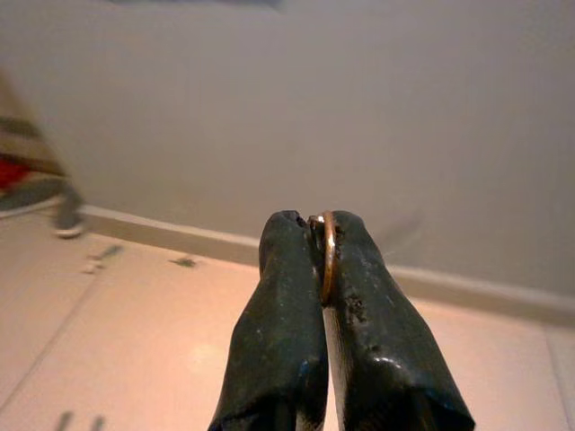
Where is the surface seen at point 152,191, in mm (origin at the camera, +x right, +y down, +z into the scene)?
(-310, -44, 847)

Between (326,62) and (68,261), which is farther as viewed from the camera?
(68,261)

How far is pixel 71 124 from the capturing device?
801mm

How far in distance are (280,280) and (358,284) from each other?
0.047 feet

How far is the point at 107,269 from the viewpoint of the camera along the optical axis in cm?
94.4

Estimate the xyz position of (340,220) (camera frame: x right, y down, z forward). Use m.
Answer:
(0.013, 0.002, 0.085)

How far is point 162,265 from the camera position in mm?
936

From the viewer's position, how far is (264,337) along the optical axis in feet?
0.187

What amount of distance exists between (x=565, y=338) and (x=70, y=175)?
47.20 inches

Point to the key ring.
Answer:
(328,256)

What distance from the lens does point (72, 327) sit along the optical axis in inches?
33.19

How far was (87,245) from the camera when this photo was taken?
100.8 cm

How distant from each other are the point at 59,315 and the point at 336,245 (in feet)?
3.254

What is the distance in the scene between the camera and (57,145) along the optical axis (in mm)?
854

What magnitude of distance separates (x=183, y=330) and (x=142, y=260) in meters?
0.250

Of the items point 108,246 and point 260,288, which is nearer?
point 260,288

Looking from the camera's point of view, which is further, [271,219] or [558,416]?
[558,416]

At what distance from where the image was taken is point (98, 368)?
777 millimetres
